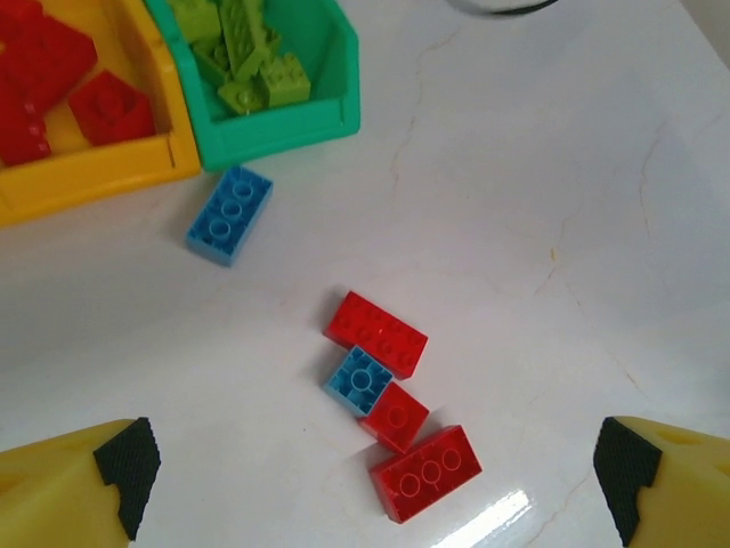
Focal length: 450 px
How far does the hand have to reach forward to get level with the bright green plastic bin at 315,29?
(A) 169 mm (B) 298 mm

(B) 298 mm

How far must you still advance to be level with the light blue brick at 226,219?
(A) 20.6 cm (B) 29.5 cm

(A) 20.6 cm

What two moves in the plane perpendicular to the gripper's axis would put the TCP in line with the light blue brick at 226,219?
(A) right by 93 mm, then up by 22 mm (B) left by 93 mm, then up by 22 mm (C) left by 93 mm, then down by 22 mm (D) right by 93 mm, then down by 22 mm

(C) left by 93 mm, then down by 22 mm

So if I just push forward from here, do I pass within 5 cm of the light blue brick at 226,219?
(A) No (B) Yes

(A) No

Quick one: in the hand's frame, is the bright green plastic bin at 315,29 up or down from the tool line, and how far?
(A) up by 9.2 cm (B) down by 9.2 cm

(A) up by 9.2 cm

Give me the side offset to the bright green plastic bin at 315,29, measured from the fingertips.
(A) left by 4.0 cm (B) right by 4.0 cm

(A) left by 4.0 cm

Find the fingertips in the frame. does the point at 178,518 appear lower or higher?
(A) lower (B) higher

(A) lower

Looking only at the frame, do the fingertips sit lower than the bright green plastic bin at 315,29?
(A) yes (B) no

(A) yes

